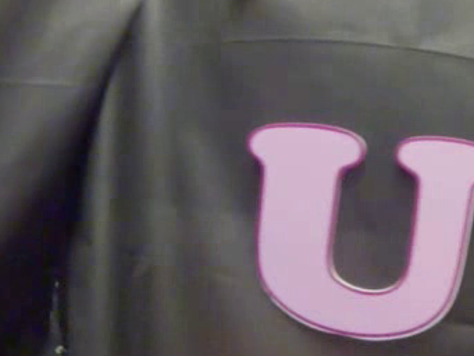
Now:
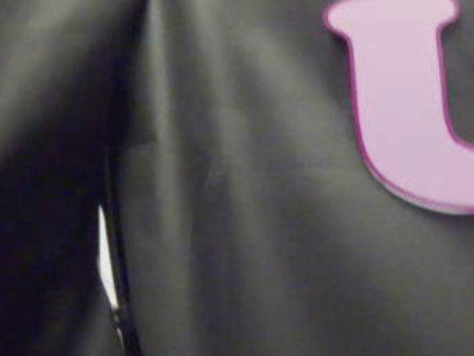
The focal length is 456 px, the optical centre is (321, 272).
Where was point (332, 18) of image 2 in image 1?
[254, 144]
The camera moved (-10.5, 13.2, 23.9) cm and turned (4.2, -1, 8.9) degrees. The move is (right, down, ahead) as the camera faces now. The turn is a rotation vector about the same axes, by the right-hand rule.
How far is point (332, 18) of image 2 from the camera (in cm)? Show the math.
Same point in image 1: (254, 144)
Lens distortion: too large to triangulate
Depth ≈ 34.8 cm
